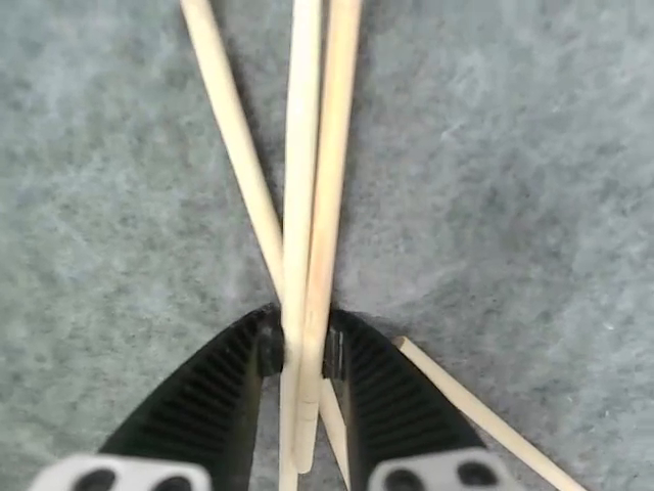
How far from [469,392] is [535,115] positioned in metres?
0.092

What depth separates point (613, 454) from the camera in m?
0.190

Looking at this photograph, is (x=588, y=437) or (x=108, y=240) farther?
(x=588, y=437)

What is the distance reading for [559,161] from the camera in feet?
0.431

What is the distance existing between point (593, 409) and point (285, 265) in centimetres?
13.7

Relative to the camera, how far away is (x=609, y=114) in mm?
127

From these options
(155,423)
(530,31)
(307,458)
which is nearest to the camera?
(155,423)

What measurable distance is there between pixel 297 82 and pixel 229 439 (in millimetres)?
77

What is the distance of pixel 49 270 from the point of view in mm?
130

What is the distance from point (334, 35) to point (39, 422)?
0.152 meters

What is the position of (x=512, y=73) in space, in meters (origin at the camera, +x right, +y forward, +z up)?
(0.049, 0.119, 0.043)

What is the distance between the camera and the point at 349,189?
129 millimetres

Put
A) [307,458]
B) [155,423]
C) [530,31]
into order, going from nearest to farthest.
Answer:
[155,423] < [530,31] < [307,458]

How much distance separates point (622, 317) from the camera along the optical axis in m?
0.158

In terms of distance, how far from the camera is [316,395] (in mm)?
134

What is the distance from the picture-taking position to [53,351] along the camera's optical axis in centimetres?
14.2

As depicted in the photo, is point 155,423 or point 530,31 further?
point 530,31

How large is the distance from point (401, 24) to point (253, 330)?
83 mm

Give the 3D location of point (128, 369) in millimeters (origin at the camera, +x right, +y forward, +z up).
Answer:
(-62, 148, -41)

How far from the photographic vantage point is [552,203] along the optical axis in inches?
5.40

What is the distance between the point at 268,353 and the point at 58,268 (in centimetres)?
6.5

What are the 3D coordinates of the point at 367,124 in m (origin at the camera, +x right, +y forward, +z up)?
(0.012, 0.122, 0.031)
